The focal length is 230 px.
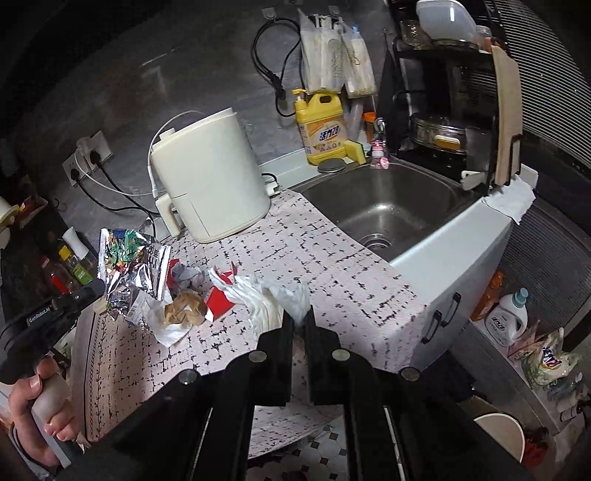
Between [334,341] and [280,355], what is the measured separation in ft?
0.086

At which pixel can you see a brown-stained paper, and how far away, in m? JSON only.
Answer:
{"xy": [185, 311], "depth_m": 0.306}

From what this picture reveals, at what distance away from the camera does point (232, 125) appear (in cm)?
37.1

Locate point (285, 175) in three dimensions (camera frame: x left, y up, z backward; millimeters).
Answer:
(32, 242, -675)

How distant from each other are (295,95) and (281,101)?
5.0 centimetres

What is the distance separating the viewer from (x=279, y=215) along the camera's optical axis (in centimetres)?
48.9

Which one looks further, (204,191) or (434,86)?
(434,86)

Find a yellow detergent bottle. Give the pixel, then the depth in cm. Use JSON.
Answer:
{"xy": [323, 130], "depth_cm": 59.0}

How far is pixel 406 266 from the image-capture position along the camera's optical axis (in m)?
0.305

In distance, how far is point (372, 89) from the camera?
53.7 cm

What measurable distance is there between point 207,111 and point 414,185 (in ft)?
1.986

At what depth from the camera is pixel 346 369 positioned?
72 mm

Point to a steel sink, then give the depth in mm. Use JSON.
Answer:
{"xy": [384, 215], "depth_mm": 652}

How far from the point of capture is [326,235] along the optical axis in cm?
41.0

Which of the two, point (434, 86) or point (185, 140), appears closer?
point (185, 140)

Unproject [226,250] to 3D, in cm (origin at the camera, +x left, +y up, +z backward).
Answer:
(14.4, 0.6, -45.9)

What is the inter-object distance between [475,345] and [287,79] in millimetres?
1202

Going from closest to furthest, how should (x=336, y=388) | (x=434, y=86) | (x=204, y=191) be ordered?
(x=336, y=388) < (x=204, y=191) < (x=434, y=86)

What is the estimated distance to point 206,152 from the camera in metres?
0.364

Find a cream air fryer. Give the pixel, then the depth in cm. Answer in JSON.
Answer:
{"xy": [211, 178], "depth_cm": 39.5}

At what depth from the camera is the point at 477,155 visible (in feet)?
1.156

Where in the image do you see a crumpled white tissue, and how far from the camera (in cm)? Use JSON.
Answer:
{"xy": [266, 300], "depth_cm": 14.1}
